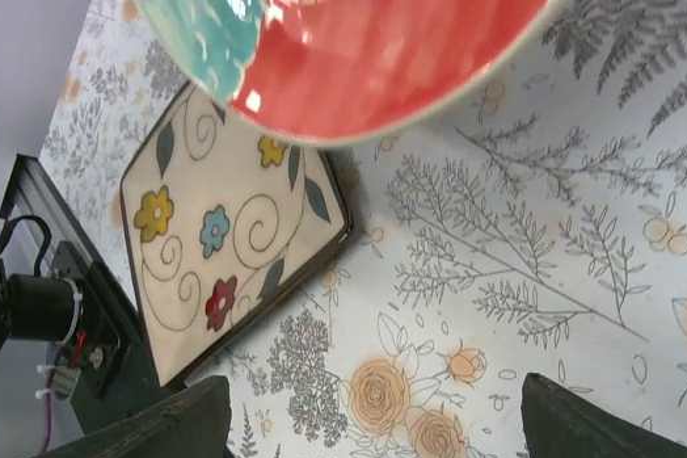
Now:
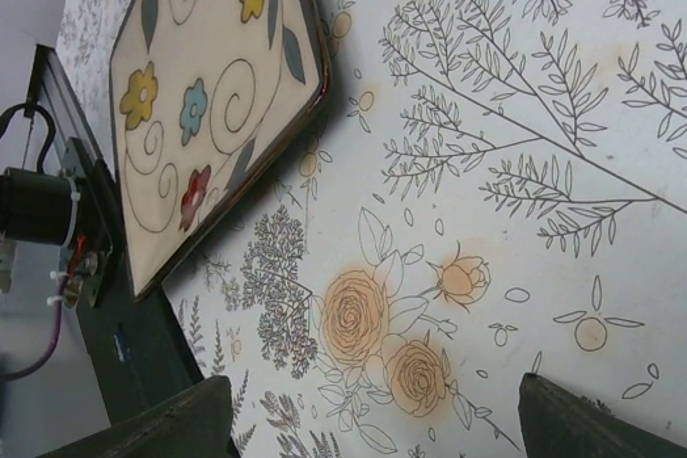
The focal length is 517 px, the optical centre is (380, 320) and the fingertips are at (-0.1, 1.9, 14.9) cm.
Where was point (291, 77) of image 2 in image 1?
[315, 215]
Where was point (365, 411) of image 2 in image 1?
out of view
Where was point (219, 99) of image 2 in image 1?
[242, 223]
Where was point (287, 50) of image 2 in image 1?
[310, 194]
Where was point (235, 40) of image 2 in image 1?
[256, 179]
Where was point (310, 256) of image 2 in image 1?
[335, 349]
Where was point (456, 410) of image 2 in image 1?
out of view
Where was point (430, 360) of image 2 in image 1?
[446, 424]
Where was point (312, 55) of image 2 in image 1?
[336, 202]
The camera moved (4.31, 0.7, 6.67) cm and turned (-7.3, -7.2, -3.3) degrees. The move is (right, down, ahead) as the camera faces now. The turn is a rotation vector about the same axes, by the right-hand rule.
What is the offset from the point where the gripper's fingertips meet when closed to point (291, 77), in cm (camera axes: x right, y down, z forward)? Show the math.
Match in image 1: (315, 215)
Lens distortion: small
With the camera's turn undone = (315, 215) rotated by (7.3, 7.2, 3.3) degrees = (387, 143)
Shift in x = 387 - 291 = 96 px
Pixels from centre = 387 - 380 = 7 px
Depth = (focal length * move right - pixels from centre * move ahead) / shift = (517 * 4.31 - 7 * 6.67) / 96 = (2228.27 - 46.69) / 96 = 2181.58 / 96 = 22.7 cm
Right of the camera: about -4.0 cm
Down from the camera: about -10.8 cm
From the fingertips = (right, down, depth) - fingertips = (-4.0, -10.8, 22.7) - (-0.1, 1.9, 14.9) = (-3.9, -12.7, 7.8) cm
Between the fingers? no
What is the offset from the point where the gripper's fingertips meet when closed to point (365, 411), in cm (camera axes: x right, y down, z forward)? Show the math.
Match in image 1: out of view, so can't triangulate
Estimated depth: about 20.2 cm
Right of the camera = (x - centre x) * depth / focal length = (365 - 380) * 20.2 / 517 = -0.6 cm
Down from the camera = (y - centre y) * depth / focal length = (411 - 320) * 20.2 / 517 = 3.6 cm
From the fingertips = (right, down, depth) - fingertips = (-0.6, 3.6, 20.2) - (-0.1, 1.9, 14.9) = (-0.5, 1.7, 5.3) cm
Between the fingers? no
